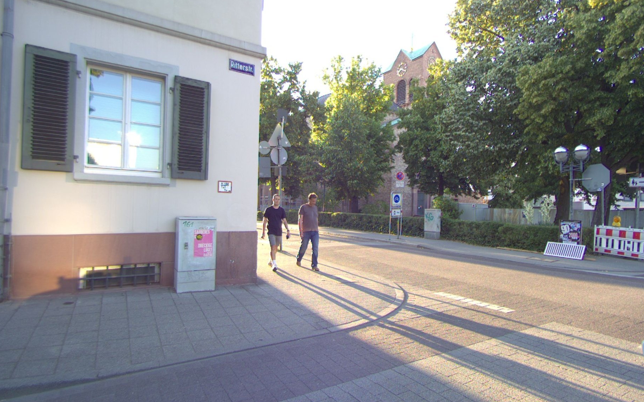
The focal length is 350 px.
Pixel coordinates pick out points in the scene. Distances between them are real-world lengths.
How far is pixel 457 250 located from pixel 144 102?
11.4 meters

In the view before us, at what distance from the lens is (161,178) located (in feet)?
18.4

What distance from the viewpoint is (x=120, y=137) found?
550cm

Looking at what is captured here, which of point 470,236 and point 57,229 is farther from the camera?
point 470,236

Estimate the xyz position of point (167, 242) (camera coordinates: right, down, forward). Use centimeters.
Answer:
(-252, 66, 568)

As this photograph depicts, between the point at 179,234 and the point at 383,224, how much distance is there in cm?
1586

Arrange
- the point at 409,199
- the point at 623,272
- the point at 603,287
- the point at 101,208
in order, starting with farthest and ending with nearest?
1. the point at 409,199
2. the point at 623,272
3. the point at 603,287
4. the point at 101,208

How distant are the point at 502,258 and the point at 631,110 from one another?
8263 millimetres

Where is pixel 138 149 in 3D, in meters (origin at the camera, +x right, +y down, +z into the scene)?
(-3.18, -0.86, 6.05)

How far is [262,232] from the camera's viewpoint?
26.7ft

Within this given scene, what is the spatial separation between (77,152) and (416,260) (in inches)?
324

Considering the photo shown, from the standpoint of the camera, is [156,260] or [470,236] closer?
[156,260]

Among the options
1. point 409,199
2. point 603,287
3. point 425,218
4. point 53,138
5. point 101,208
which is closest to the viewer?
point 53,138

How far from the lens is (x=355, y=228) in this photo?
2131 centimetres

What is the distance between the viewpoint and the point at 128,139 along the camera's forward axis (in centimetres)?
592

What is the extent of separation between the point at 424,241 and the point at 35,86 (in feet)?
44.2

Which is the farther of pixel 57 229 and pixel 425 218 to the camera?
pixel 425 218

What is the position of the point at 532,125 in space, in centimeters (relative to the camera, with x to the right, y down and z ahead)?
(918, -318, 1514)

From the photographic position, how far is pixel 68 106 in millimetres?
4929

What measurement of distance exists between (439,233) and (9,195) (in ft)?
52.2

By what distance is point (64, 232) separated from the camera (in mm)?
5020

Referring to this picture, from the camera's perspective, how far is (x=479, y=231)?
15.3m

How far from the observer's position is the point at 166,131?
5663 millimetres
